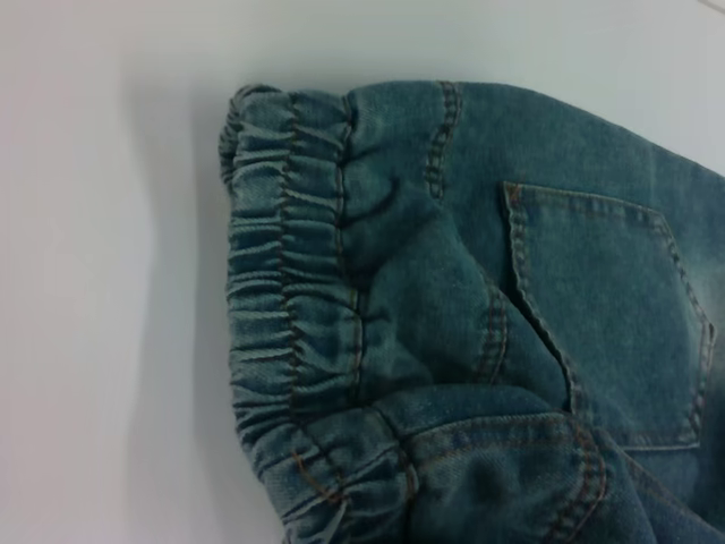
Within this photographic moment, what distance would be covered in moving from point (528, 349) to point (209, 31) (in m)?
0.16

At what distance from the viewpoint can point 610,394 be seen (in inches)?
11.77

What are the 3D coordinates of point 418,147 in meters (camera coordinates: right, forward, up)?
(0.025, 0.271, 0.050)

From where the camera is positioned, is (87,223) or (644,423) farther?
(644,423)

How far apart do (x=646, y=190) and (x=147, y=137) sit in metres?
0.25

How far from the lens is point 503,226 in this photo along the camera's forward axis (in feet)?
0.97

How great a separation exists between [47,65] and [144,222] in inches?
2.22

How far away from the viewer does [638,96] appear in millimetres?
380

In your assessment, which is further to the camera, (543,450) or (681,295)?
(681,295)

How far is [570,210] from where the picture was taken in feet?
1.06

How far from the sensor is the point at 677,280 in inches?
13.92

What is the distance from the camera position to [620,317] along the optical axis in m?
0.32

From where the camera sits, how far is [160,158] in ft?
0.75

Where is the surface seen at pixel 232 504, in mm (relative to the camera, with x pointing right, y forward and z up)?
(-37, 212, -70)

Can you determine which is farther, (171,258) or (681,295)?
(681,295)

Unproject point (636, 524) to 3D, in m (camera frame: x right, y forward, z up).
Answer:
(0.096, 0.239, -0.085)

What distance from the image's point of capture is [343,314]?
0.24 m

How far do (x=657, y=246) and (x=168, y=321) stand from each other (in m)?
0.25

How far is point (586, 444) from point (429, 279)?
0.256 ft

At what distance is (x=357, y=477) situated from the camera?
0.699 feet

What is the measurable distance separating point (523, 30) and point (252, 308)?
0.21 metres
